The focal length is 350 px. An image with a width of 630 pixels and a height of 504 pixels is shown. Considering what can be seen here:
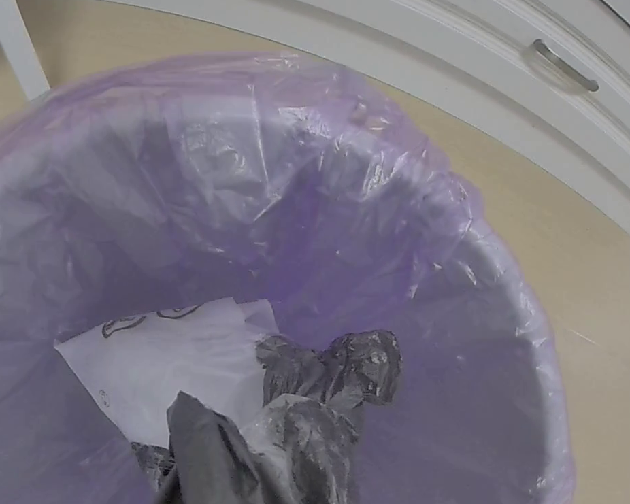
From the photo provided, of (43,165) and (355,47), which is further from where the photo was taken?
(355,47)

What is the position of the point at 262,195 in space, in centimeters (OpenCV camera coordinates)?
(-1.8, -2.0, 12.5)

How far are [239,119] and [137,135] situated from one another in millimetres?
33

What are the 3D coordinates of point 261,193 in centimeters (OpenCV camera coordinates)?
(-1.8, -2.1, 12.5)

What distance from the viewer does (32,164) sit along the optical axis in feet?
0.262

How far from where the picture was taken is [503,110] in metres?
0.491

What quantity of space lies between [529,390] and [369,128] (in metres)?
0.106

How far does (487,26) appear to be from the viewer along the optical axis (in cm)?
38.7

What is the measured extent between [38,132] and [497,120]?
1.896 feet

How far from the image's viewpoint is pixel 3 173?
0.246 feet

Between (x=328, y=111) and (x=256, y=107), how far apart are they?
0.025 metres

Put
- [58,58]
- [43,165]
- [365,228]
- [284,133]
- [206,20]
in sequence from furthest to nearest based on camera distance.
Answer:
[206,20] → [58,58] → [365,228] → [284,133] → [43,165]

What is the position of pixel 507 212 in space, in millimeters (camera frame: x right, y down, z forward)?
(275, -56, 495)

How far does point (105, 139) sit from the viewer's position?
0.092 metres

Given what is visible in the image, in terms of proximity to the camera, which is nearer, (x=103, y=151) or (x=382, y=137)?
(x=103, y=151)

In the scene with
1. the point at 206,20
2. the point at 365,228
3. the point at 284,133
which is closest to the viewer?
the point at 284,133

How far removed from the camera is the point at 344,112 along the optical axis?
0.120 meters

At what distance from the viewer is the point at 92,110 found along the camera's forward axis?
0.294 ft

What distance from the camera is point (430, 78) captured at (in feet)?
1.579

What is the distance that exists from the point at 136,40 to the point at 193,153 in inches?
17.85

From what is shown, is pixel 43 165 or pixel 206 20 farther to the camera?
pixel 206 20

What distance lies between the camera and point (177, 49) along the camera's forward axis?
1.396 ft

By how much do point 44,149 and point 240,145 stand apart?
62 mm
